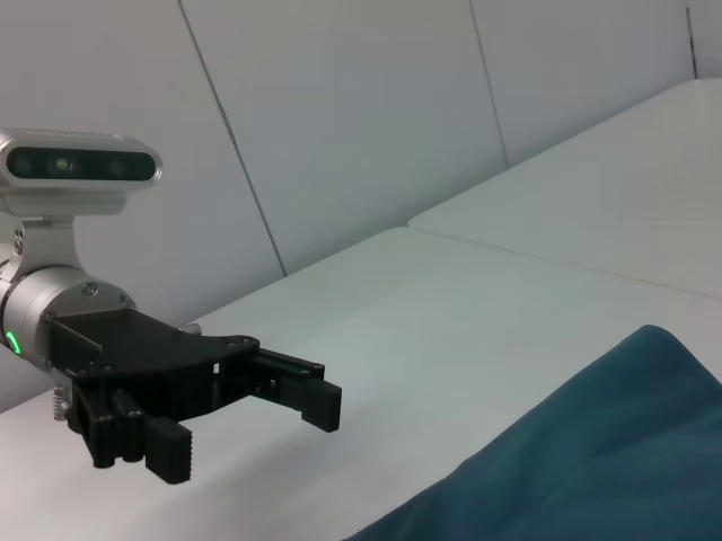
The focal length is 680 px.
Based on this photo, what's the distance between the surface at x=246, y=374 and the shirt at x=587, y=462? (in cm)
20.2 cm.
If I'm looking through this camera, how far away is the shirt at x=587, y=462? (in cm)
39.7 cm.
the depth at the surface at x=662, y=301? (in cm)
54.8 cm.
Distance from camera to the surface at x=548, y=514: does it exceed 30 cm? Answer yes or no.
Yes.
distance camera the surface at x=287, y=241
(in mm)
944 mm.
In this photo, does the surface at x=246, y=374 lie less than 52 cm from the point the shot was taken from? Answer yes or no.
Yes.
